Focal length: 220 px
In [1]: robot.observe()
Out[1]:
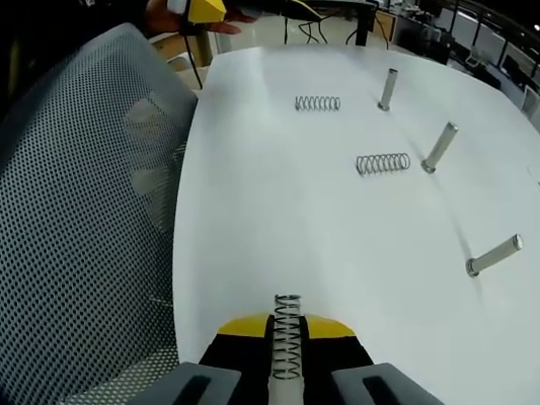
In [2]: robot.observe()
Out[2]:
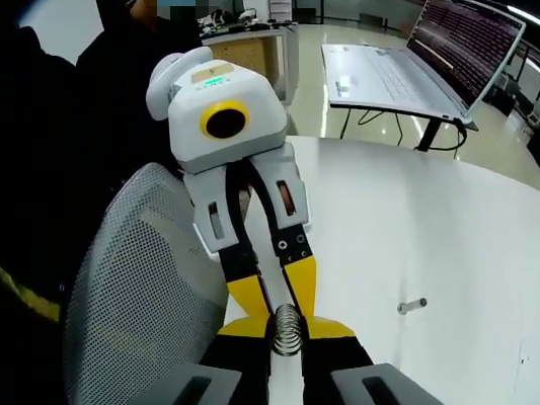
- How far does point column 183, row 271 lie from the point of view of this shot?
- Its depth is about 244 millimeters.
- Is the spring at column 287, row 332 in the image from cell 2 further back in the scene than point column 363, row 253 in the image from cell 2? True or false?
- False.
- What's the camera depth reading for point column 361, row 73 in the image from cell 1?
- Somewhere near 303 millimeters.
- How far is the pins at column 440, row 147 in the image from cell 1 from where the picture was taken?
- Somewhere near 146 millimeters.
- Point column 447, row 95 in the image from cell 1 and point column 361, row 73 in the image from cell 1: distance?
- Around 196 millimeters.
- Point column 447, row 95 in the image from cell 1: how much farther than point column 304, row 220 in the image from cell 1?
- Around 125 millimeters deeper.
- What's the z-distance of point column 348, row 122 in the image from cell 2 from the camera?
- I'd estimate 1763 millimeters.
